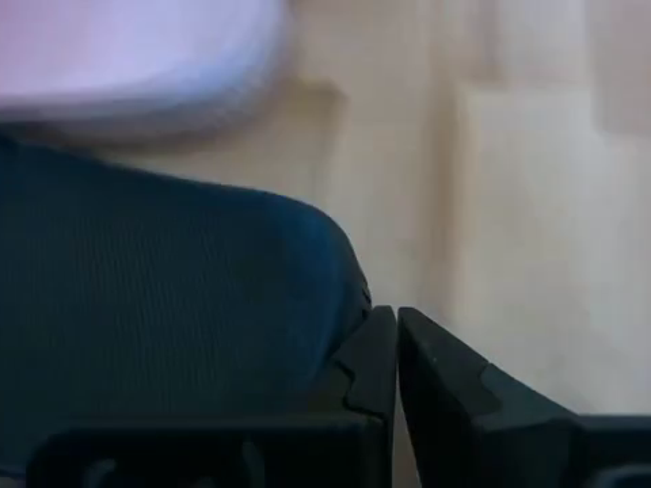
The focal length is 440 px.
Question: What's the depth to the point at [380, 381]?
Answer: 67 millimetres

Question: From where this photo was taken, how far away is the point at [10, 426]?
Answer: 110 millimetres

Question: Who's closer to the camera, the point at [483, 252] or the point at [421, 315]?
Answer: the point at [421, 315]

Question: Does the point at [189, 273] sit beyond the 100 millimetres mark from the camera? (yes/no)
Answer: yes

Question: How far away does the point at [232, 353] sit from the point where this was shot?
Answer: 109 millimetres

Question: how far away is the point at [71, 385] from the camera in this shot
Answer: 112 millimetres

